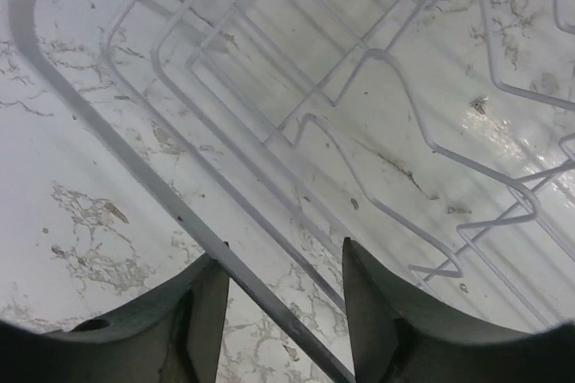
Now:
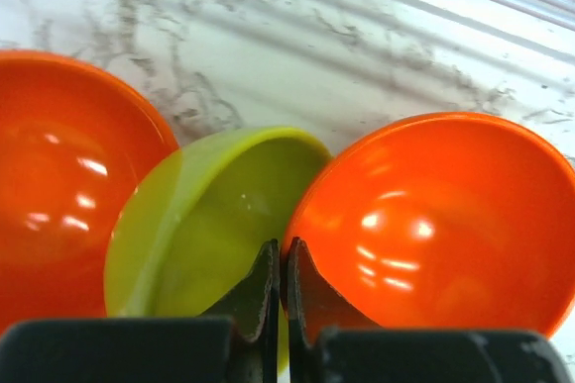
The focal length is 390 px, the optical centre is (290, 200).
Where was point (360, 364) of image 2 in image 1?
on the gripper
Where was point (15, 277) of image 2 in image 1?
out of view
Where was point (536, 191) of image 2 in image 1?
out of view
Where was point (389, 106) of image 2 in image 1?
out of view
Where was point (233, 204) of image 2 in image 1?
out of view
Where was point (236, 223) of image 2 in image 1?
out of view
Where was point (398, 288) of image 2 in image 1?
out of view
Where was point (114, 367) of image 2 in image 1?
on the gripper
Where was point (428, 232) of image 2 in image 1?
out of view
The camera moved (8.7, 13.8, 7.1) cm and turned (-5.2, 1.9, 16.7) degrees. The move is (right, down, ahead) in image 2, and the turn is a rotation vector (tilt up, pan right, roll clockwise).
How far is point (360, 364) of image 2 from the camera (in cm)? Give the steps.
In image 1: it moves with the camera, so can't triangulate
Estimated depth ≈ 3.2 cm
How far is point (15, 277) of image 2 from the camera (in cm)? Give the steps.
In image 1: out of view, so can't triangulate
Estimated depth ≈ 19.2 cm
